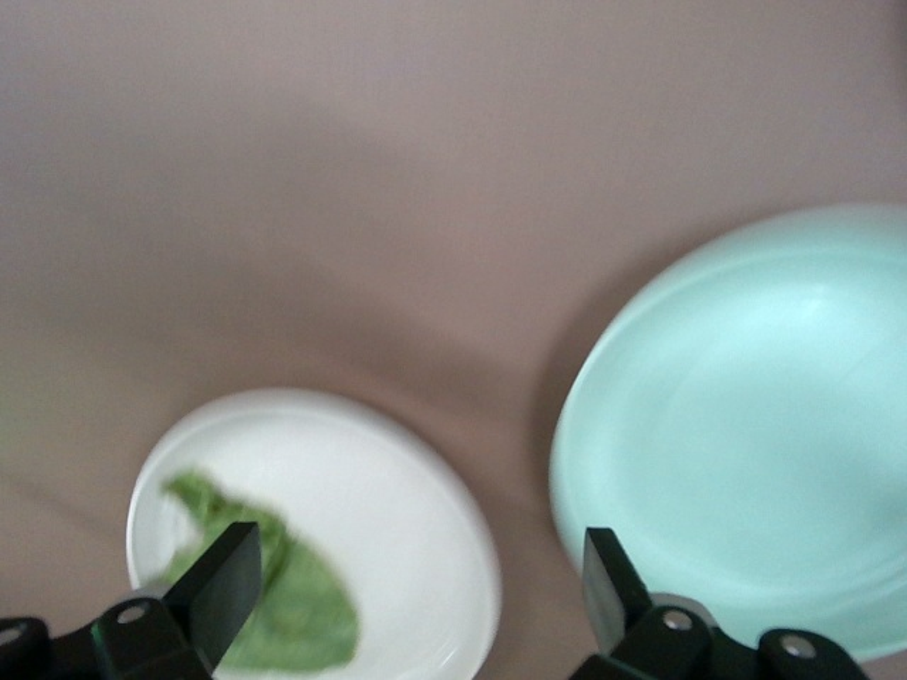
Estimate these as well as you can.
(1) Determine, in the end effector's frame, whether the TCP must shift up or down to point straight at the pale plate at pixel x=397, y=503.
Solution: down
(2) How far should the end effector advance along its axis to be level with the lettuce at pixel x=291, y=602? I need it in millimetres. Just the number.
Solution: 127
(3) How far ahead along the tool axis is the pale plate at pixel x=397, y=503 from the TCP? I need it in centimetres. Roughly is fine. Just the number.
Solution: 11
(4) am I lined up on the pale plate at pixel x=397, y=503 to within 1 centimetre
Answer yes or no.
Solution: no
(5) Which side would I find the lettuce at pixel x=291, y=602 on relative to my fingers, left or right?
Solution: left
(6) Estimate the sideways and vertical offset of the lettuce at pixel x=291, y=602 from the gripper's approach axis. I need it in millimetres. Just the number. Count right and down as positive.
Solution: (-81, 90)
